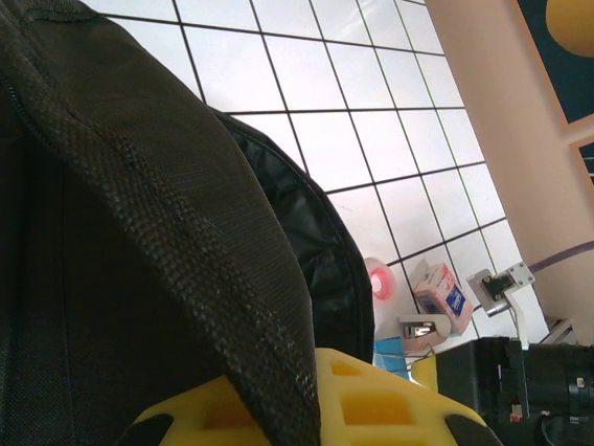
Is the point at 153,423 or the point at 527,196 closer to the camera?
the point at 153,423

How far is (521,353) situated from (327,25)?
45.3cm

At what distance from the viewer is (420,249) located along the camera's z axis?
0.537 m

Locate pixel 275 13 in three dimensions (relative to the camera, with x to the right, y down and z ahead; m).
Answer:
(-0.026, -0.256, 0.500)

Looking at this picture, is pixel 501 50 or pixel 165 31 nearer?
pixel 165 31

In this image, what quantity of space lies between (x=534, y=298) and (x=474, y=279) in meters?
0.364

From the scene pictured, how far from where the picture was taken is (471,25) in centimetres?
75.8

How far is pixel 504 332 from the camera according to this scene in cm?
59.8

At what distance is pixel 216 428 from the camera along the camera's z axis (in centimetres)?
6.4

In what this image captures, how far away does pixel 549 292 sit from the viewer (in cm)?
73.8

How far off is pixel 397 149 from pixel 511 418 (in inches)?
13.81

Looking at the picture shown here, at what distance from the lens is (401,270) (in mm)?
504

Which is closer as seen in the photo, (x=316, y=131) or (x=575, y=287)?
(x=316, y=131)

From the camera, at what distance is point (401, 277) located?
0.501 meters

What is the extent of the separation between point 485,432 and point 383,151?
0.511 metres

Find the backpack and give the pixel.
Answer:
[124, 238]

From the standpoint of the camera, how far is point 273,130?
1.468ft

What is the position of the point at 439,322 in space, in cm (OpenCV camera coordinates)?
(16.6, 11.6, 47.8)
